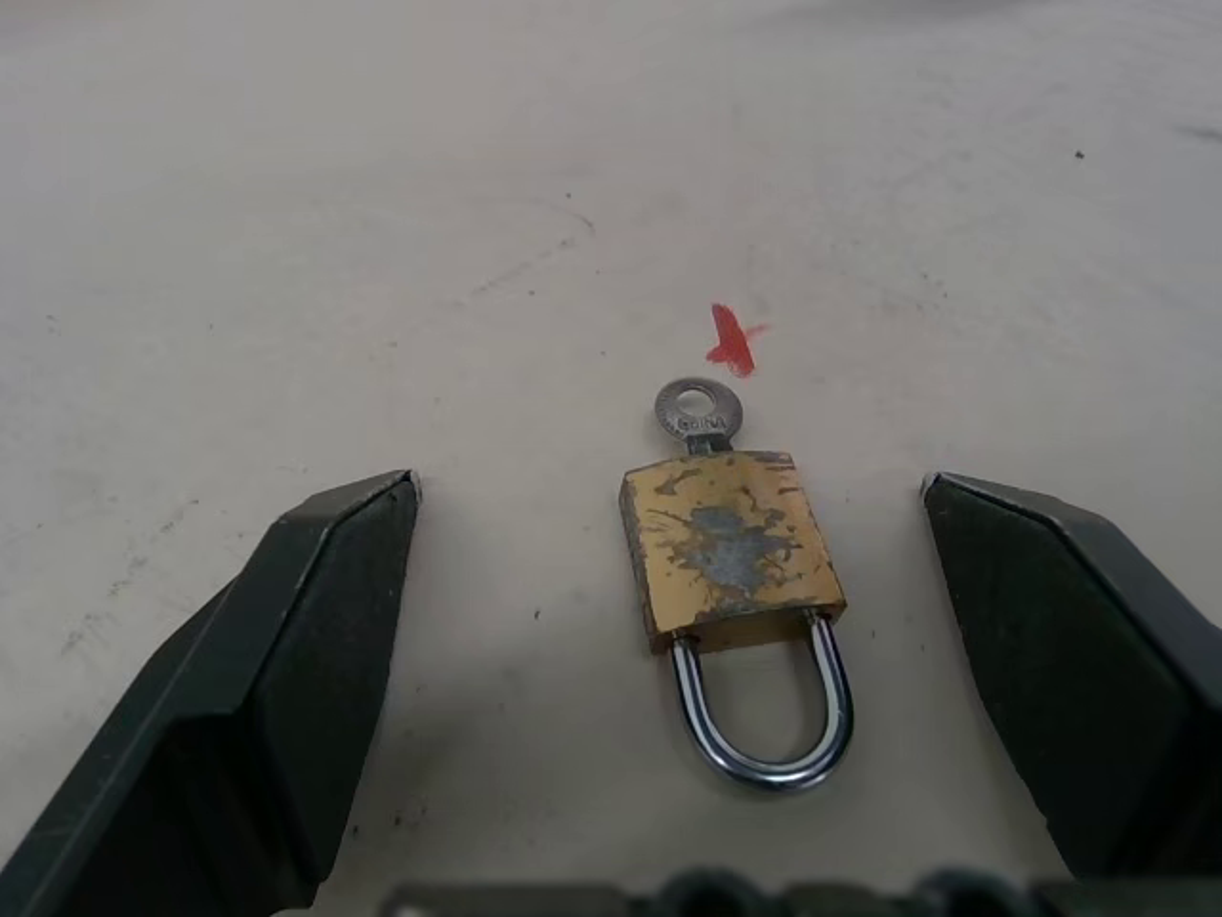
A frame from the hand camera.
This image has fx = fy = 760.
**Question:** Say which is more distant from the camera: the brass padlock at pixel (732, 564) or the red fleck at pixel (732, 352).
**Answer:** the red fleck

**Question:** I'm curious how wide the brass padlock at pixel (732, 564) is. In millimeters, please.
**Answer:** 24 millimeters

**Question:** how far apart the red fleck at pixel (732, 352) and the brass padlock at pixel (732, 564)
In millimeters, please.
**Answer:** 44 millimeters

